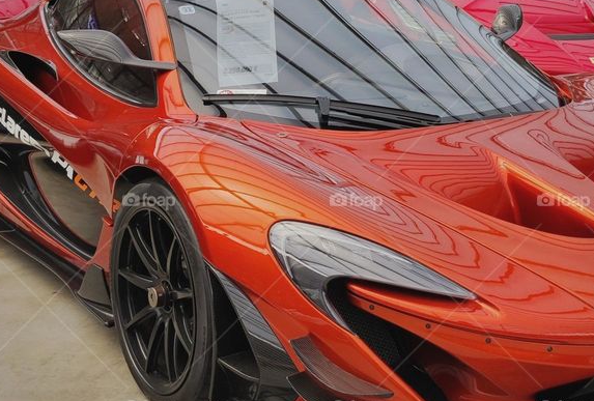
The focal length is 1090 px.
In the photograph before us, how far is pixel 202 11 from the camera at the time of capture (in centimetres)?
333

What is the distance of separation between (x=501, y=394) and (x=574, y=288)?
29 cm

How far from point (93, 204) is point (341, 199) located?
40.2 inches

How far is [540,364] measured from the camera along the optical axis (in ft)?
7.61

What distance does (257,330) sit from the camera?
8.26 feet

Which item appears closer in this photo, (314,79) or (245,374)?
(245,374)

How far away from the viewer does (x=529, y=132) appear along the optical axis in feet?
10.3

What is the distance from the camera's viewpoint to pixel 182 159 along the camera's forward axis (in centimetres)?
280

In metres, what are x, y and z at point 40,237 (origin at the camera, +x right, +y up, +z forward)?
(-0.86, -0.13, 3.70)

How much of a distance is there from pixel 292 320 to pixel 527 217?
0.70 metres

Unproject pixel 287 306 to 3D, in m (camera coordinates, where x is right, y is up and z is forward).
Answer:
(-0.02, -0.24, 2.45)

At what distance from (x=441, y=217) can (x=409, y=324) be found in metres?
0.36

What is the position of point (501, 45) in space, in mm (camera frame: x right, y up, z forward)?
(701, 533, 3745)

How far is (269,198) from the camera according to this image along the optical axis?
2.60 m

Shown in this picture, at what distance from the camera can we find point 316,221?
8.26 feet

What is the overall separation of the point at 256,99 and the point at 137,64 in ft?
1.17

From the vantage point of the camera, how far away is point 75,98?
11.6ft

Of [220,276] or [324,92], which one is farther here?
[324,92]

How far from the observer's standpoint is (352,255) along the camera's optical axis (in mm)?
2434

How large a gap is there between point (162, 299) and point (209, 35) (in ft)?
2.79

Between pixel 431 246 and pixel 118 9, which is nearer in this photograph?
pixel 431 246
